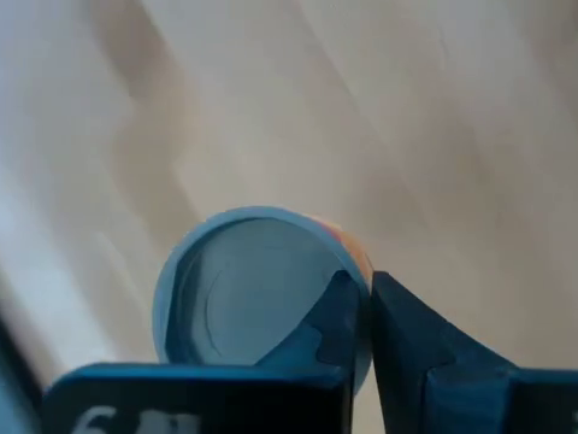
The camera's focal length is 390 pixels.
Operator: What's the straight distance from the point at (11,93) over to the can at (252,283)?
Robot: The vector from the point at (11,93) to the can at (252,283) has a length of 328mm.
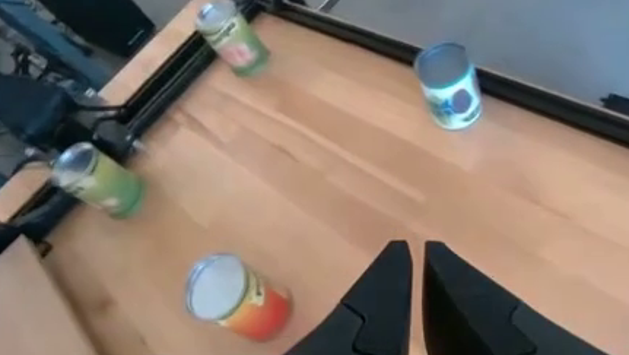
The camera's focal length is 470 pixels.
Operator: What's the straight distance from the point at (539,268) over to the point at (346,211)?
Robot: The vector from the point at (539,268) to the point at (346,211) has a length of 224mm.
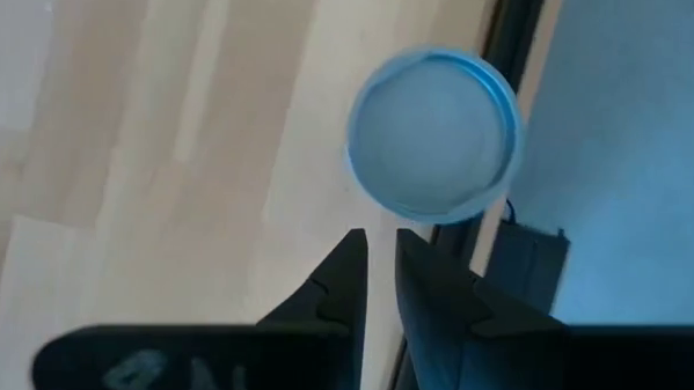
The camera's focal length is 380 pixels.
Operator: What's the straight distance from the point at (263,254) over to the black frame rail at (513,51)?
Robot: The vector from the point at (263,254) to the black frame rail at (513,51) has a length of 178mm.
